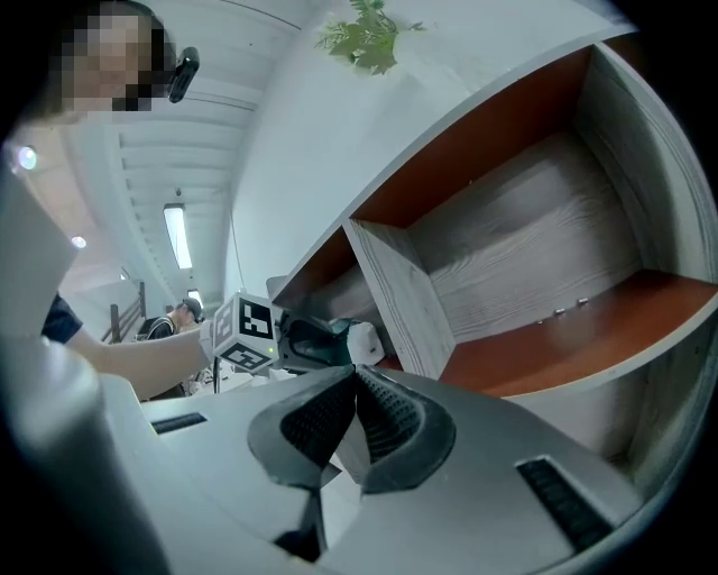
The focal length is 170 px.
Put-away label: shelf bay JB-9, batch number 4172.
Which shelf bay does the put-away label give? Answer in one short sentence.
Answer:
The label gives shelf bay JB-9.
How far is the surface at (347, 176) from where the picture was taken?
Answer:
33.3 cm
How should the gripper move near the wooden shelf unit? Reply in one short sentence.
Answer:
Approach it slowly and keep the jaws clear of the panel edges so they don't get scratched or bumped.
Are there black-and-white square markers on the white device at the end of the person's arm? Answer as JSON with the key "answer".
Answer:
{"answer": "yes"}
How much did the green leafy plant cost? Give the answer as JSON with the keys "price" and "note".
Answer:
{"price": null, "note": "The photo can't show what the plant cost."}
